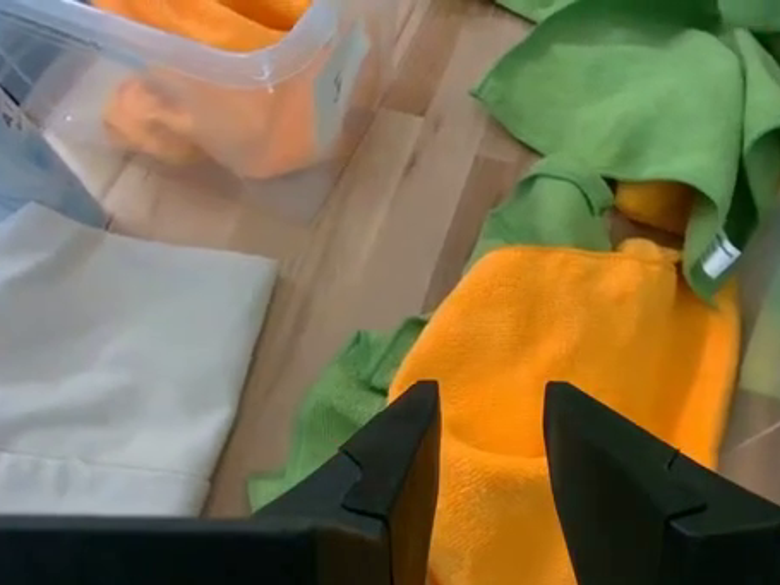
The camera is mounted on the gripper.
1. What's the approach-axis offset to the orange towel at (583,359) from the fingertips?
164 mm.
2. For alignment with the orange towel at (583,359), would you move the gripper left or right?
Right.
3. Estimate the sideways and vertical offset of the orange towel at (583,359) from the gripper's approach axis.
Right: 59 mm; down: 64 mm.
